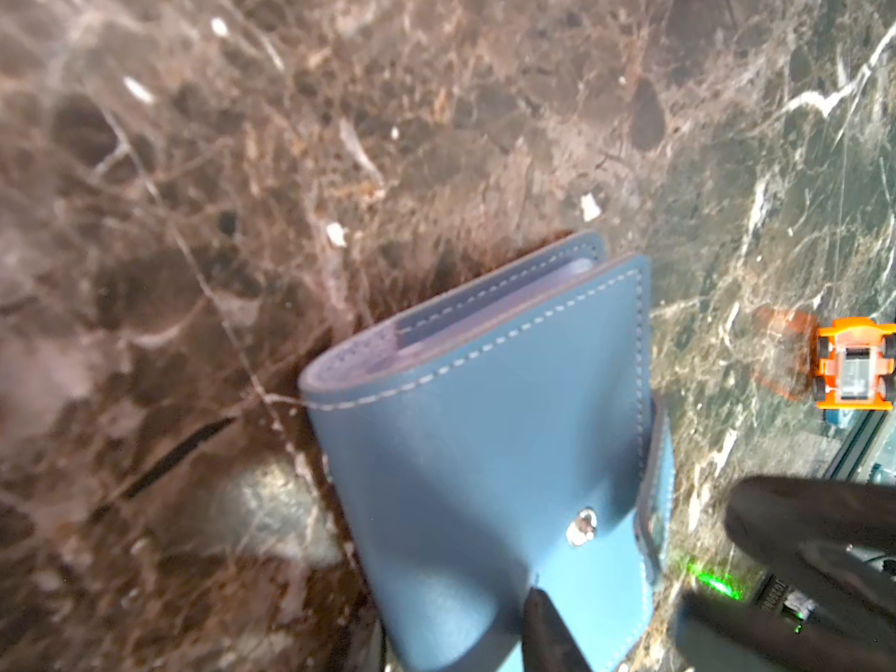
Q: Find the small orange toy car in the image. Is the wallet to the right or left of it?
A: left
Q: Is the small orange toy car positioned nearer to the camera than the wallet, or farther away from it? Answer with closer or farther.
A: farther
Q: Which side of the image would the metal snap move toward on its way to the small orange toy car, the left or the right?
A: right
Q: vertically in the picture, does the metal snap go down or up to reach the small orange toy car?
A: up
